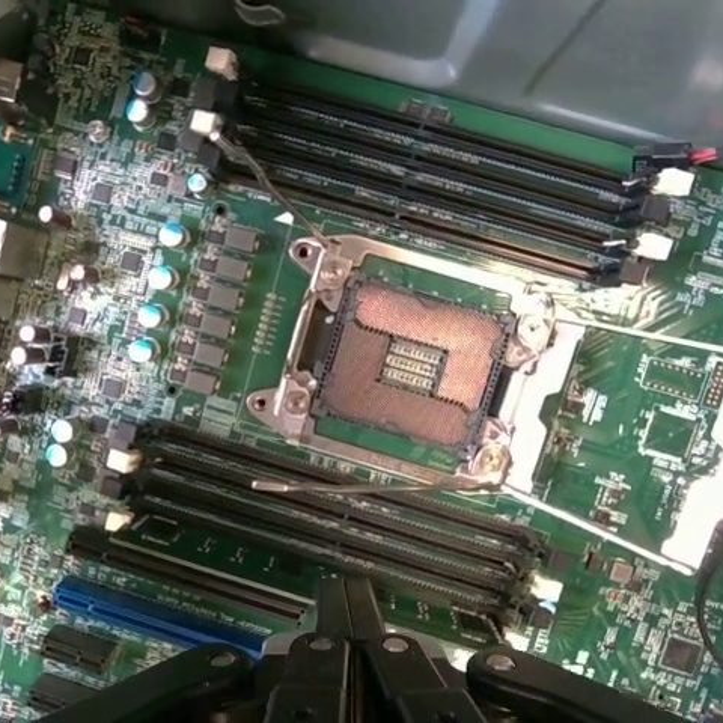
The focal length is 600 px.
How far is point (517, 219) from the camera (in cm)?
19.9
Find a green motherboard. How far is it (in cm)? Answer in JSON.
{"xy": [643, 417], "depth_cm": 20.4}
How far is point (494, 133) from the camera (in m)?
0.200
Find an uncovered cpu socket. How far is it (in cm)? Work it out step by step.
Position in the image: (399, 368)
Edges: (294, 330), (543, 402)
Span in pixels = √((543 − 294)² + (402 − 330)²) = 259 px
True span ≈ 8.7 cm
Distance from the camera = focal length × true span / span in pixels = 600 × 8.7 / 259 = 20.2 cm
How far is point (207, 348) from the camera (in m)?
0.208
